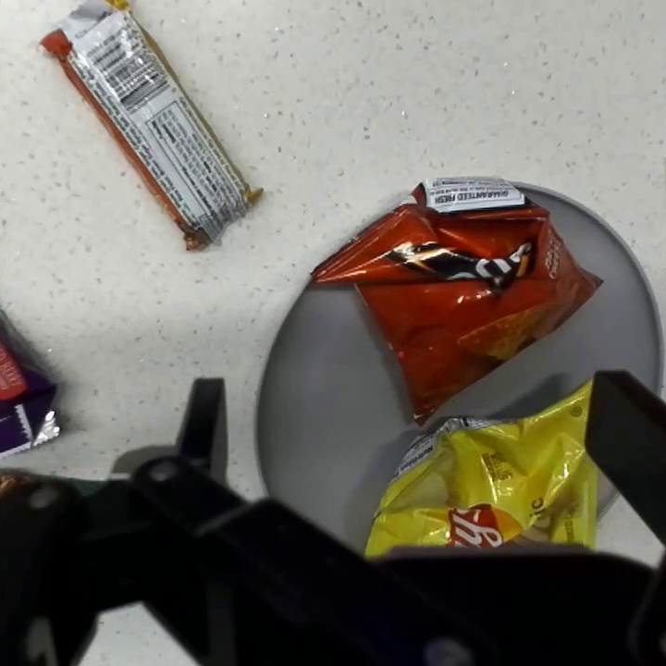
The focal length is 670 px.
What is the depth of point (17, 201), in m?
0.330
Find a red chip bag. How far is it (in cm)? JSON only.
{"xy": [470, 278], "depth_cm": 33.1}
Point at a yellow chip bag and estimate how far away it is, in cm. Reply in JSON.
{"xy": [490, 488], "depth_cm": 40.0}
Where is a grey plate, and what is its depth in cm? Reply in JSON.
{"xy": [334, 436], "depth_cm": 39.9}
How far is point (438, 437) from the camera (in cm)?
37.7
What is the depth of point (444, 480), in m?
0.361
